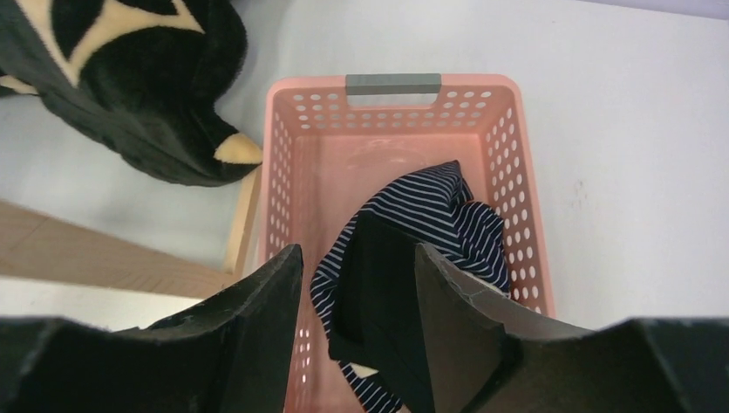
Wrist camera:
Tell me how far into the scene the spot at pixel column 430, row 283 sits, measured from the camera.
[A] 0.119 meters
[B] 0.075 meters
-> [A]
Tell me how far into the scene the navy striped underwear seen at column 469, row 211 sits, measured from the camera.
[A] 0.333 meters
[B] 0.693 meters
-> [A]
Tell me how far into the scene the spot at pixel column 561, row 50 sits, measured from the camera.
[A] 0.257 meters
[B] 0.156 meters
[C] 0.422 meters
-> [C]
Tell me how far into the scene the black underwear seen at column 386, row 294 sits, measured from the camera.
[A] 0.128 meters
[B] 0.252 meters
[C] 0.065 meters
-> [B]
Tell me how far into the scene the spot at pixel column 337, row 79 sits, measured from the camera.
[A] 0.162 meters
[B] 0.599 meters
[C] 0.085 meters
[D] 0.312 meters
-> [D]
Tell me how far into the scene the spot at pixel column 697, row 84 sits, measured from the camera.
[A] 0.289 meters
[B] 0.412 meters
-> [B]
